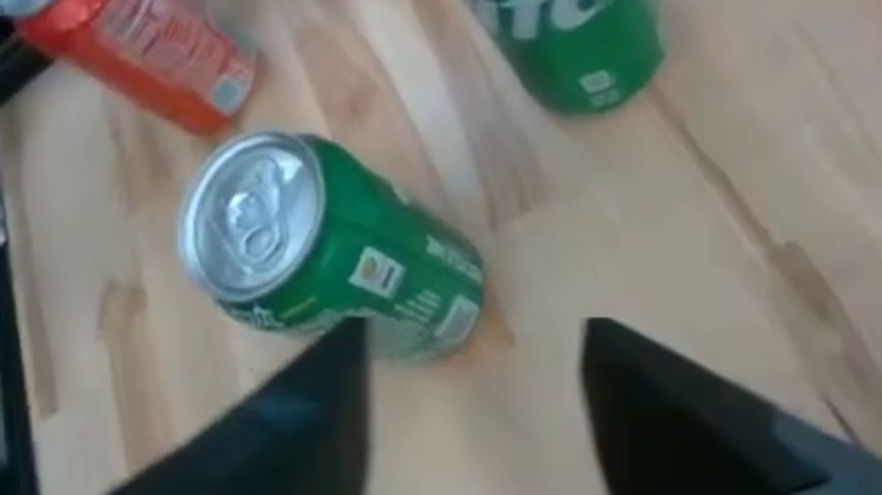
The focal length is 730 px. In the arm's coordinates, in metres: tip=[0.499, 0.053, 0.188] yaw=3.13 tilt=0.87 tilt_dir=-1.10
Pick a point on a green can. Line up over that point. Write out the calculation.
Green can: pixel (314, 249)
Spot straight below the gripper: (700, 450)
Offset right in the image ~ -0.079 m
Offset up in the image ~ 0.049 m
Image right, in the arm's axes = (cos(yaw), sin(yaw)) = (cos(3.13), sin(3.13)) = (-1.000, 0.012)
Image up, in the arm's axes = (-sin(yaw), cos(yaw)) = (-0.012, -1.000)
Move = offset right * image right + offset up * image up = -0.079 * (-1.000, 0.012) + 0.049 * (-0.012, -1.000) = (0.078, -0.050) m
Goal = tip + move = (0.499, 0.053) + (0.078, -0.050) = (0.577, 0.003) m
Length of the move = sqrt(0.078**2 + (-0.050)**2) = 0.093 m
Lined up already (within 0.02 m)? 0.093 >= 0.02, so no
